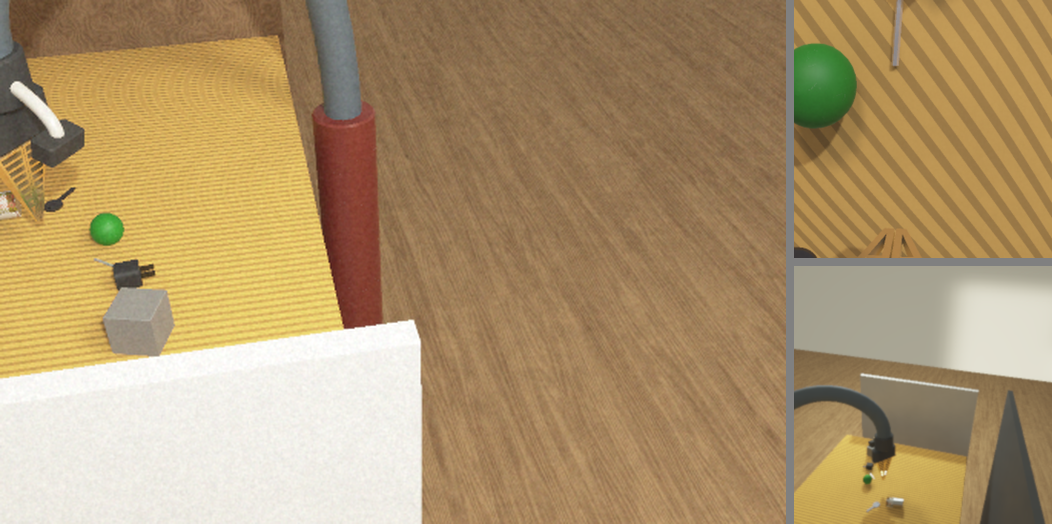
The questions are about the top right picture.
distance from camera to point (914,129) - 15.6 centimetres
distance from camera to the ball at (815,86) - 11.4 centimetres
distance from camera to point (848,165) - 16.2 centimetres
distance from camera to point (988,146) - 15.7 centimetres
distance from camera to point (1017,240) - 17.3 centimetres
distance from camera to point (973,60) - 14.5 centimetres
